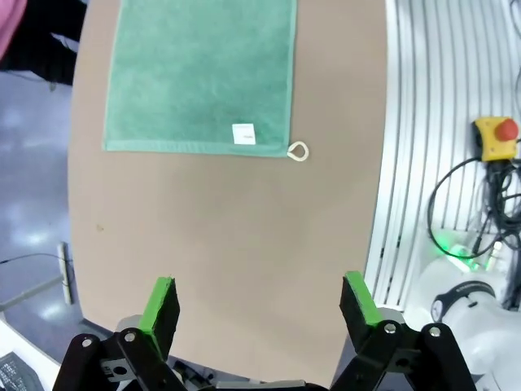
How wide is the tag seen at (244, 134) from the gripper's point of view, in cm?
Roughly 3.3cm.
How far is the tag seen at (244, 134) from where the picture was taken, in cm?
That's 43.7cm.
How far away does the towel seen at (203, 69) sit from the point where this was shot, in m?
About 0.434m.
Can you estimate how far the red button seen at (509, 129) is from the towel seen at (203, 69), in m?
Around 0.526m, point to point.
